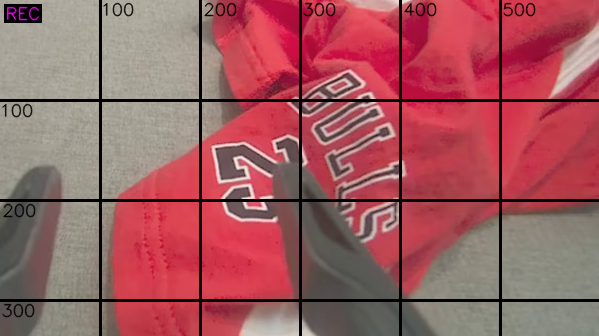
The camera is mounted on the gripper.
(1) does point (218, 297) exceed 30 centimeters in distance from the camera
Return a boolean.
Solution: false
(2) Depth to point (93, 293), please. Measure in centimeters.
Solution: 17.9 centimeters
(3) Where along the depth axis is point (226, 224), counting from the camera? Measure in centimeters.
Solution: 16.9 centimeters
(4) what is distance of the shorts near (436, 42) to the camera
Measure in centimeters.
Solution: 21.2 centimeters
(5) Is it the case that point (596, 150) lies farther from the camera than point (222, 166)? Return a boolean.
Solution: true
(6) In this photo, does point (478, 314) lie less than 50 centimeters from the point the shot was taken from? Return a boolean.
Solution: true
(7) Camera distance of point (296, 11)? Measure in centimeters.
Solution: 28.0 centimeters
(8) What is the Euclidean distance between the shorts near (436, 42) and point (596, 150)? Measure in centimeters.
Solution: 12.3 centimeters
